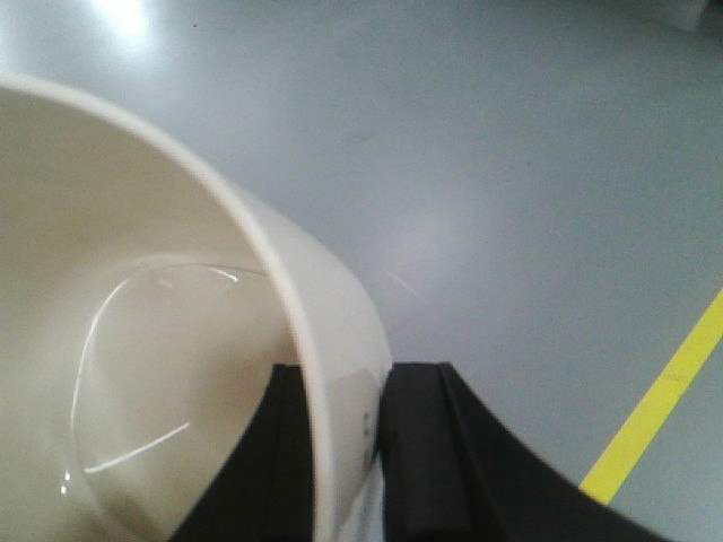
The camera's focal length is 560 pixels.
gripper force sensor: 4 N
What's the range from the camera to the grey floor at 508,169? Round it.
The range from the camera to the grey floor at 508,169 is 153 cm.

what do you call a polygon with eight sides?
an octagon

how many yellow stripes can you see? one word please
one

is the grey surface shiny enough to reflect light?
yes, there are bright reflections on it.

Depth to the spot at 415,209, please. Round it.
From where the picture was taken, the spot at 415,209 is about 146 cm away.

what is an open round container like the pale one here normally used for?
holding things

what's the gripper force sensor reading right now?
4 N

